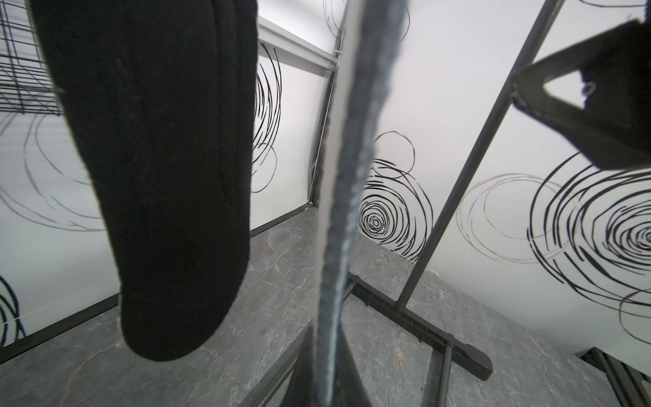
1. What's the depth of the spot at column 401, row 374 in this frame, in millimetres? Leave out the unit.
344
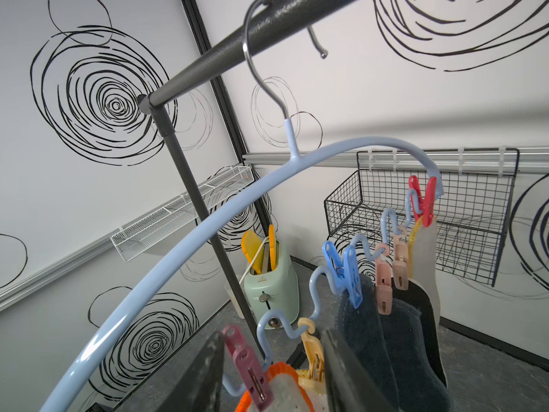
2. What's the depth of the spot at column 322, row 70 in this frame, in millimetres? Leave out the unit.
520
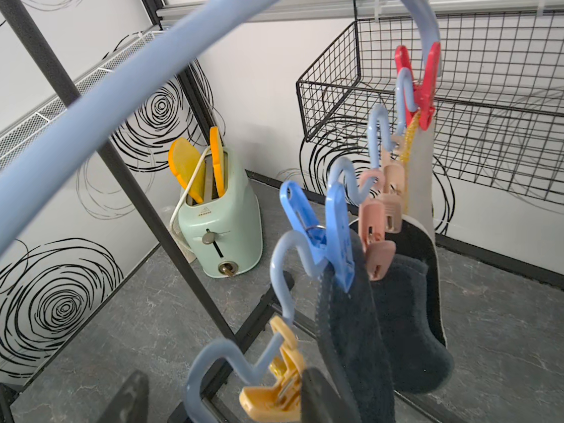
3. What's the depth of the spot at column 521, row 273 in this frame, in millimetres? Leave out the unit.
610
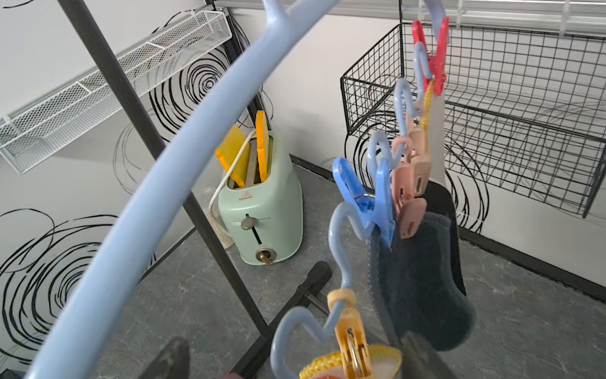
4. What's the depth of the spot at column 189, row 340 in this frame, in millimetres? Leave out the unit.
664
